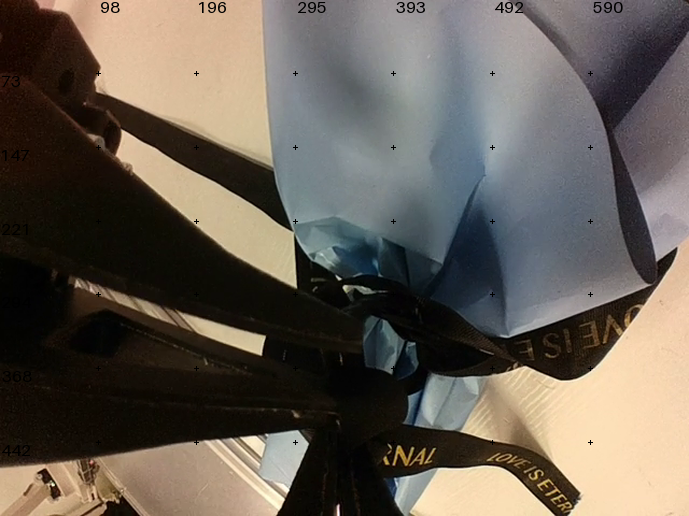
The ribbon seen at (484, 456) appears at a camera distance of 163 mm.
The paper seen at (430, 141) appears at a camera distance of 98 mm.
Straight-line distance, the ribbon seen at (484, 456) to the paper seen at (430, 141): 158 mm.
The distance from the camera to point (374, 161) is 107 mm.
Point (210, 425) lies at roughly 61 mm from the camera.
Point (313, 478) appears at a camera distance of 67 mm.
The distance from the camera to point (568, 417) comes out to 163 mm.
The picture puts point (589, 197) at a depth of 76 mm.
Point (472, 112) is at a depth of 94 mm.
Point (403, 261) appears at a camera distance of 142 mm.
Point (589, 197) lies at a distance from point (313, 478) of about 91 mm.
